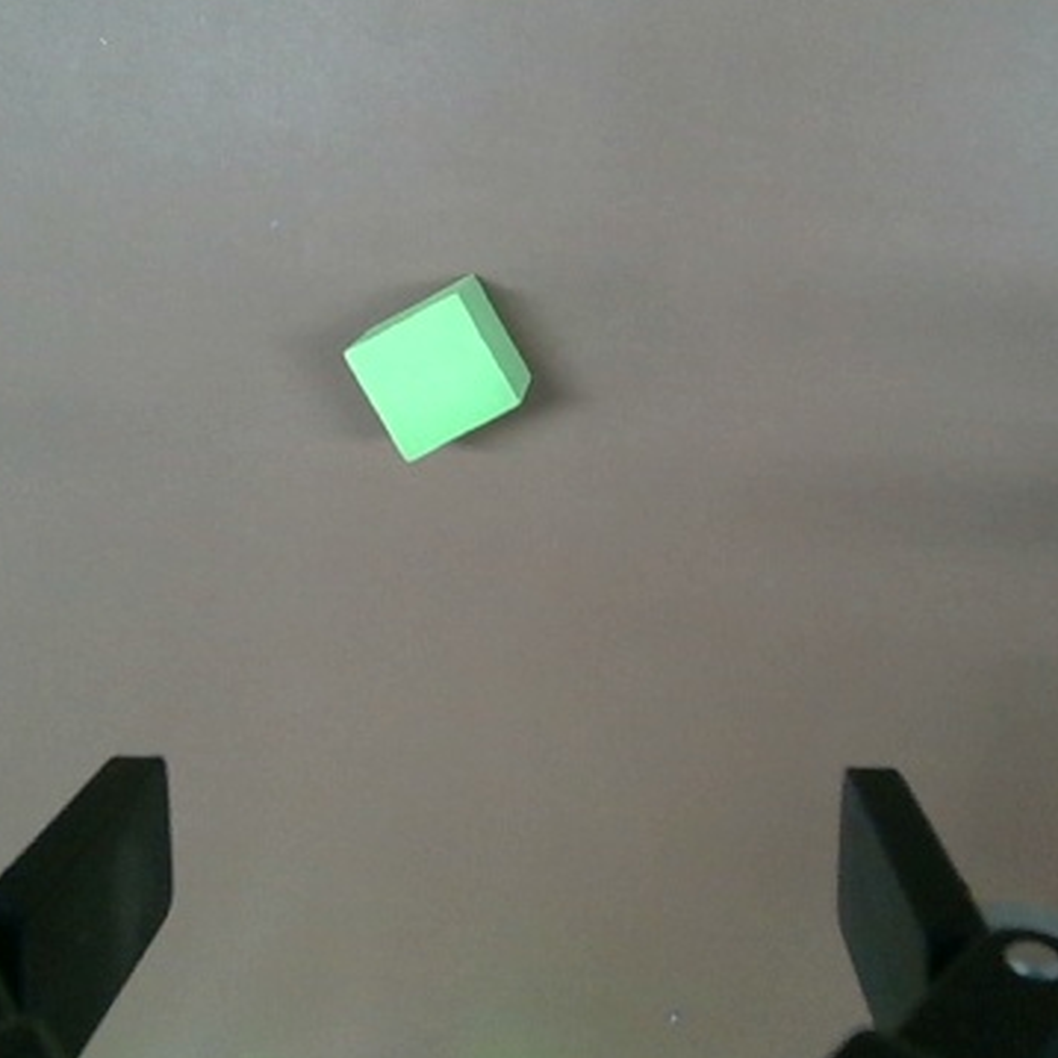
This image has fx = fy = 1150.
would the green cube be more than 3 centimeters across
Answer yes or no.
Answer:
yes
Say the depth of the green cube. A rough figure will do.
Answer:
approximately 52 centimeters
